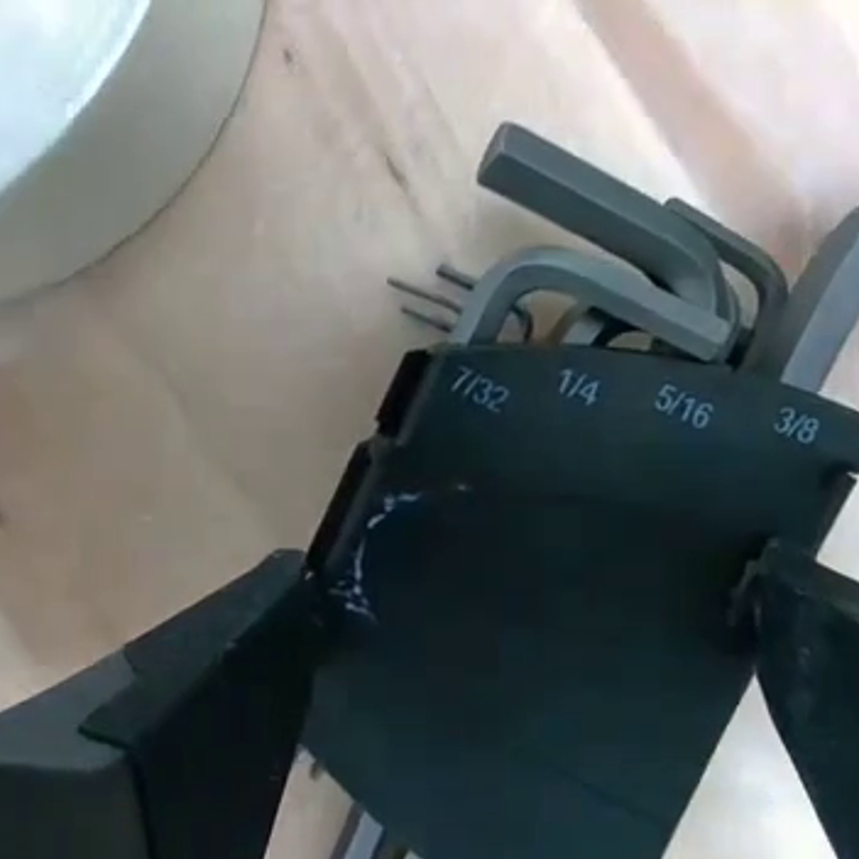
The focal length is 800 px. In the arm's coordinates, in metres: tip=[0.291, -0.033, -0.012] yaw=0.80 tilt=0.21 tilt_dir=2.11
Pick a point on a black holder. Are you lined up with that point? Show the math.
Black holder: pixel (588, 564)
Where the gripper would land: (543, 585)
Gap right in the image ≈ 0.004 m
Gap up in the image ≈ 0.006 m
Image right, in the arm's axes = (cos(yaw), sin(yaw)) = (cos(0.80), sin(0.80)) = (0.697, 0.717)
Image up, in the arm's axes = (-sin(yaw), cos(yaw)) = (-0.717, 0.697)
Move = gap right × image right + gap up × image up = 0.004 × (0.697, 0.717) + 0.006 × (-0.717, 0.697) = (-0.002, 0.007) m
New position = tip + move = (0.291, -0.033) + (-0.002, 0.007) = (0.289, -0.026) m
Distance to move = √((-0.002)² + 0.007²) = 0.007 m
Lined up (within 0.02 m)? 0.007 < 0.02, so yes
